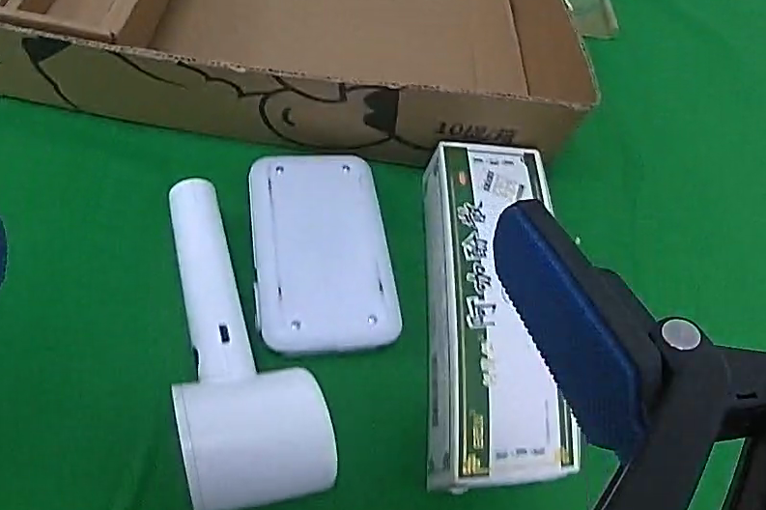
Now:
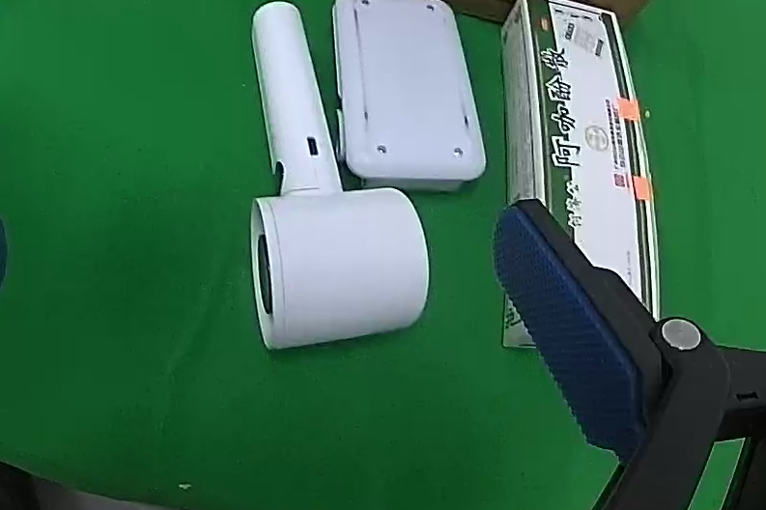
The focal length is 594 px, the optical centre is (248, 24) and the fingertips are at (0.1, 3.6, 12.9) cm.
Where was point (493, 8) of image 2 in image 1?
[412, 155]
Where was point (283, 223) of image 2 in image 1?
[196, 412]
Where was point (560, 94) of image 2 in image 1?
[476, 252]
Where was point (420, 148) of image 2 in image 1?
[334, 318]
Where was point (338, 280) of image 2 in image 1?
[252, 458]
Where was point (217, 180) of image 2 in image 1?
[142, 356]
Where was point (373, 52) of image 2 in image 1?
[287, 224]
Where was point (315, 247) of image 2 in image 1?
[228, 431]
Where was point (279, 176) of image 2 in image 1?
[196, 359]
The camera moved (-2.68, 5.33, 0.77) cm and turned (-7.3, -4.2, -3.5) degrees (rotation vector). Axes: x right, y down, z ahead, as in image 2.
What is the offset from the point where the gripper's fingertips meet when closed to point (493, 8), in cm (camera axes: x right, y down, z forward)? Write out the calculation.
In image 1: (412, 155)
Lens distortion: too large to triangulate
Depth by eye: about 34.4 cm
Right of the camera: about 15.1 cm
Down from the camera: about -1.0 cm
From the fingertips = (right, down, depth) - fingertips = (15.1, -1.0, 34.4) - (0.1, 3.6, 12.9) = (15.0, -4.6, 21.5) cm
Between the fingers? no
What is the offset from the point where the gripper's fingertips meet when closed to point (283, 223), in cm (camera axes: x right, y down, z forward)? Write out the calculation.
In image 1: (196, 412)
Lens distortion: too large to triangulate
Depth by eye: about 20.5 cm
Right of the camera: about 1.3 cm
Down from the camera: about 7.2 cm
From the fingertips = (right, down, depth) - fingertips = (1.3, 7.2, 20.5) - (0.1, 3.6, 12.9) = (1.2, 3.6, 7.6) cm
Between the fingers? no
